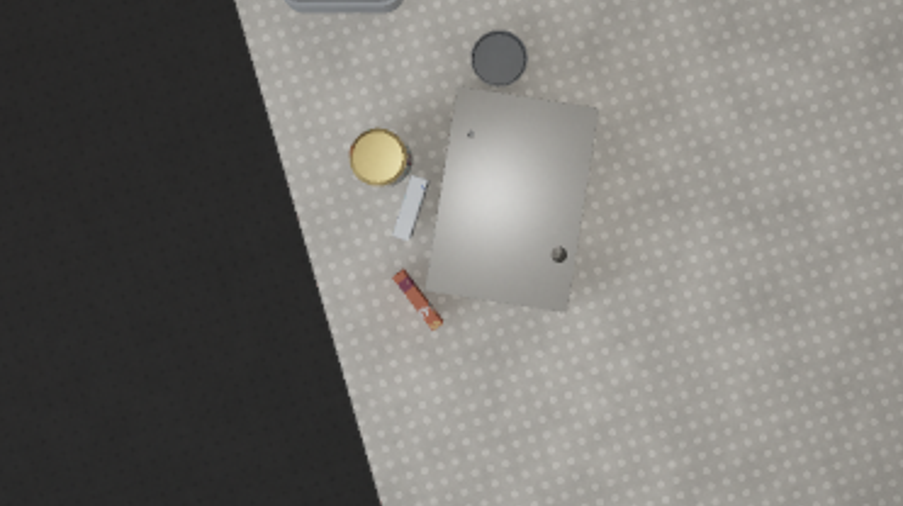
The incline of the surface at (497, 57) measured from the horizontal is 0°.
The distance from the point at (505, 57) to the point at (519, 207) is 165 millimetres.
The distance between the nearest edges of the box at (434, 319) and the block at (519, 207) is 8 millimetres.
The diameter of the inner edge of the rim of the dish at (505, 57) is 54 millimetres.
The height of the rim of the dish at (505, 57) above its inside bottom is 10 millimetres.
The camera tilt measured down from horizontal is 87°.
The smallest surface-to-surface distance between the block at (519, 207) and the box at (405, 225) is 13 millimetres.
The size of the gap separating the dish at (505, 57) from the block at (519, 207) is 10 millimetres.
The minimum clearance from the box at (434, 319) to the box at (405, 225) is 33 millimetres.
